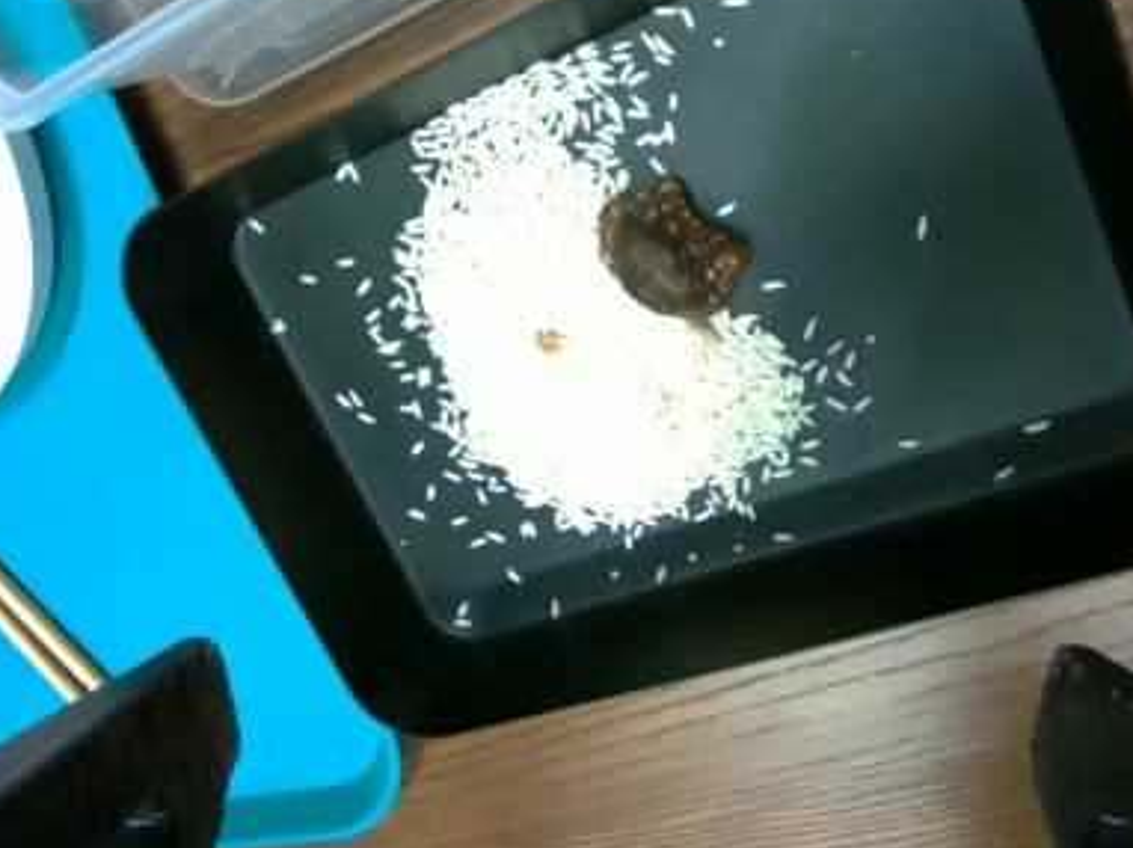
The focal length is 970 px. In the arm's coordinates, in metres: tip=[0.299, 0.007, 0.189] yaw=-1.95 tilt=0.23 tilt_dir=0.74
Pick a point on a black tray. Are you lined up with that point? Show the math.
Black tray: at (912, 90)
Where the gripper would land: (773, 249)
Offset right in the image ≈ 0.035 m
Offset up in the image ≈ 0.045 m
Image right, in the arm's axes = (cos(yaw), sin(yaw)) = (cos(-1.95), sin(-1.95)) = (-0.370, -0.929)
Image up, in the arm's axes = (-sin(yaw), cos(yaw)) = (0.929, -0.370)
Move = offset right × image right + offset up × image up = 0.035 × (-0.370, -0.929) + 0.045 × (0.929, -0.370) = (0.029, -0.049) m
New position = tip + move = (0.299, 0.007) + (0.029, -0.049) = (0.328, -0.042) m
Length of the move = √(0.029² + (-0.049)²) = 0.057 m
Lined up (within 0.02 m)? 0.057 ≥ 0.02, so no
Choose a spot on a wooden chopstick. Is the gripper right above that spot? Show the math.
Wooden chopstick: at (16, 612)
Where the gripper would land: (773, 249)
Offset right in the image ≈ -0.293 m
Offset up in the image ≈ -0.162 m
Image right, in the arm's axes = (cos(yaw), sin(yaw)) = (cos(-1.95), sin(-1.95)) = (-0.370, -0.929)
Image up, in the arm's axes = (-sin(yaw), cos(yaw)) = (0.929, -0.370)
Move = offset right × image right + offset up × image up = -0.293 × (-0.370, -0.929) + (-0.162) × (0.929, -0.370) = (-0.042, 0.332) m
New position = tip + move = (0.299, 0.007) + (-0.042, 0.332) = (0.257, 0.339) m
Length of the move = √((-0.042)² + 0.332²) = 0.335 m
Lined up (within 0.02 m)? 0.335 ≥ 0.02, so no
